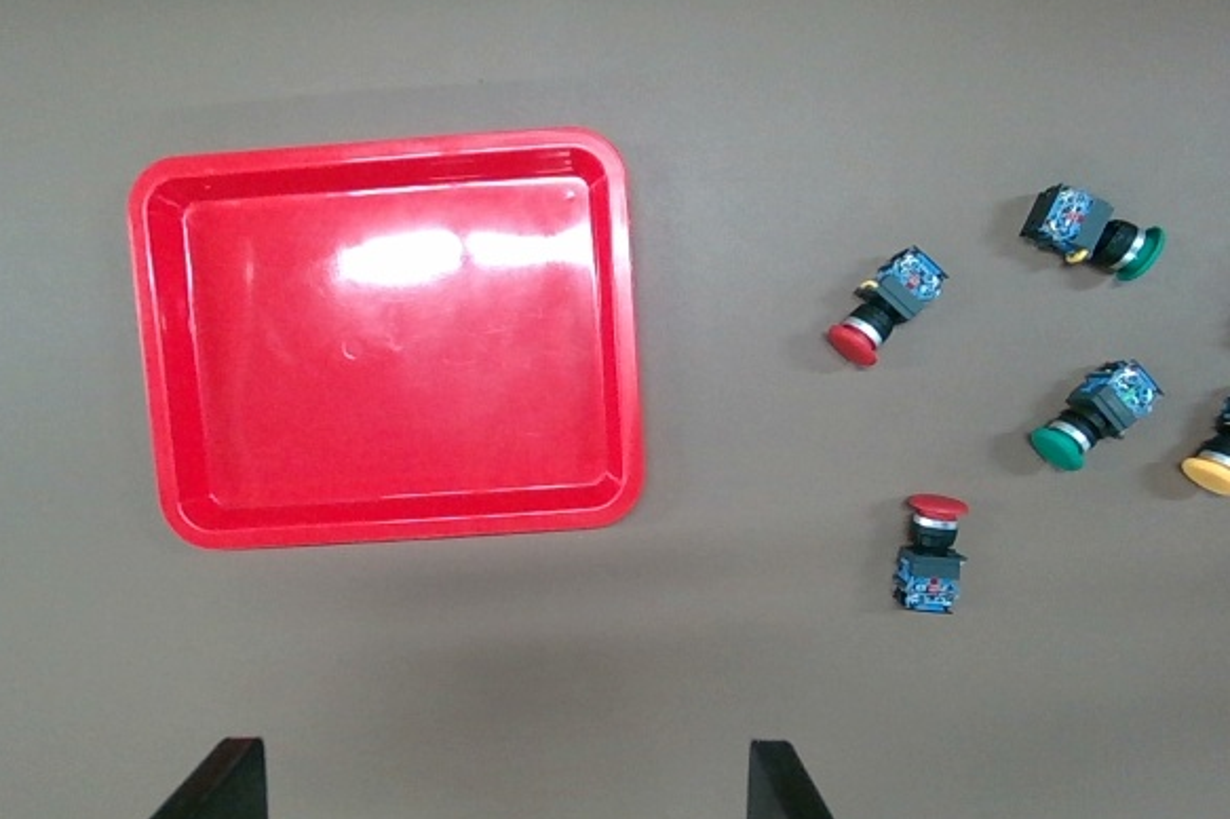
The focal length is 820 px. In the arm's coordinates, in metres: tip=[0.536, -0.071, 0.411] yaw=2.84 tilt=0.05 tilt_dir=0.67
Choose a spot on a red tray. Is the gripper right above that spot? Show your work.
Red tray: pixel (389, 328)
Going straight down, the gripper lands at: (562, 462)
Gap right in the image: about -0.119 m
Gap up in the image: about 0.096 m
Image right, in the arm's axes = (cos(yaw), sin(yaw)) = (cos(2.84), sin(2.84)) = (-0.955, 0.297)
Image up, in the arm's axes = (-sin(yaw), cos(yaw)) = (-0.297, -0.955)
Move = gap right * image right + gap up * image up = -0.119 * (-0.955, 0.297) + 0.096 * (-0.297, -0.955) = (0.085, -0.127) m
Goal = tip + move = (0.536, -0.071) + (0.085, -0.127) = (0.621, -0.198) m
Length of the move = sqrt(0.085^2 + (-0.127)^2) = 0.153 m
Lined up (within 0.02 m)? 0.153 >= 0.02, so no
